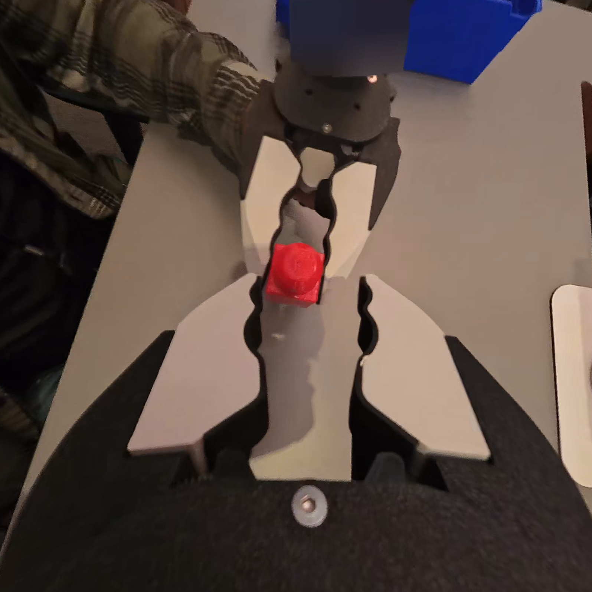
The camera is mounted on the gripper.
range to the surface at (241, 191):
18.2 cm.
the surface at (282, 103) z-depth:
17.8 cm.
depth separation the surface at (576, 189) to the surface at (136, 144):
13.8 cm.
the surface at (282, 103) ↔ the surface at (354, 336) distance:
22.6 cm.
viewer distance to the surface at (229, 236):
34.0 cm.
